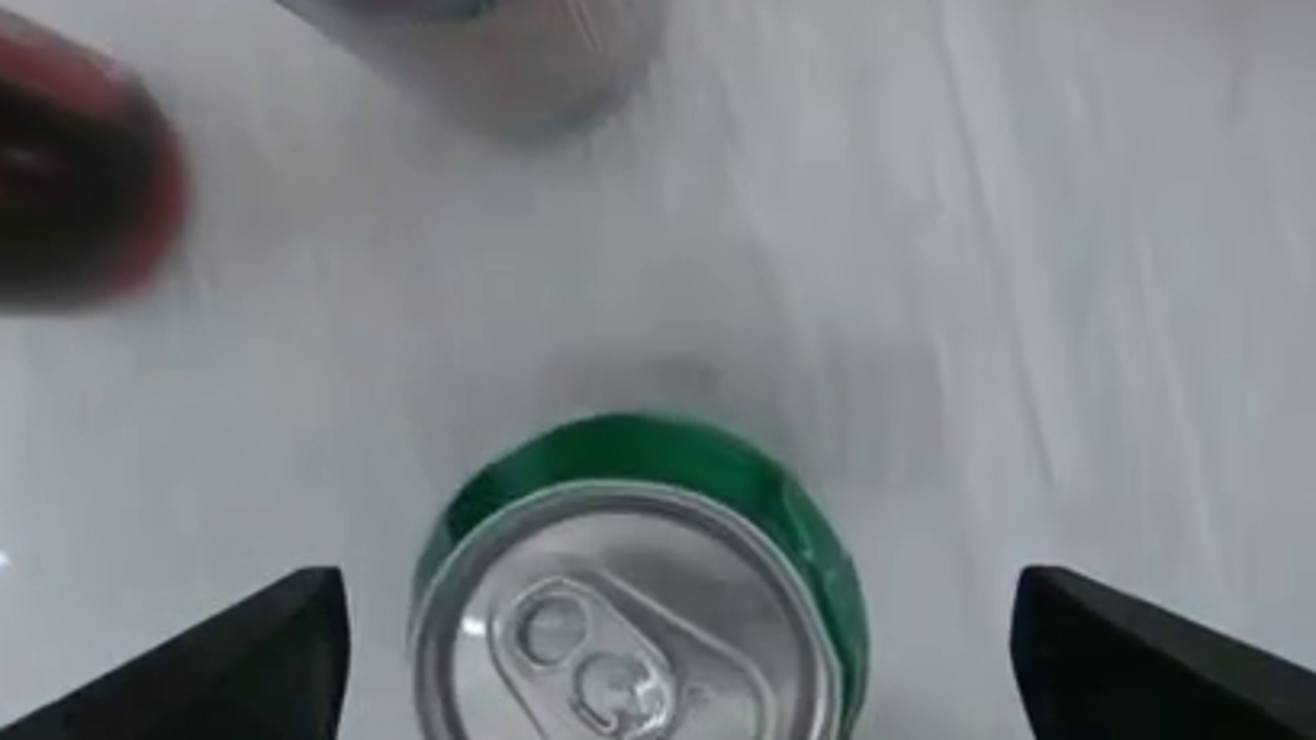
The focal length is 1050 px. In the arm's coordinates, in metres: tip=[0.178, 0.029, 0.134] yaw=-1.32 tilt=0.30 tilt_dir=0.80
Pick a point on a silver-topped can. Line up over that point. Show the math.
Silver-topped can: pixel (641, 612)
Going straight down, the gripper lands at: (714, 564)
Gap right in the picture: about -0.010 m
Gap up in the picture: about -0.008 m
Picture right, in the arm's axes = (cos(yaw), sin(yaw)) = (cos(-1.32), sin(-1.32)) = (0.248, -0.969)
Picture up, in the arm's axes = (-sin(yaw), cos(yaw)) = (0.969, 0.248)
Move = gap right * picture right + gap up * picture up = -0.010 * (0.248, -0.969) + (-0.008) * (0.969, 0.248) = (-0.010, 0.008) m
Goal = tip + move = (0.178, 0.029) + (-0.010, 0.008) = (0.168, 0.037) m
Length of the move = sqrt((-0.010)^2 + 0.008^2) = 0.013 m
Lined up before the move (within 0.02 m)? 0.013 < 0.02, so yes
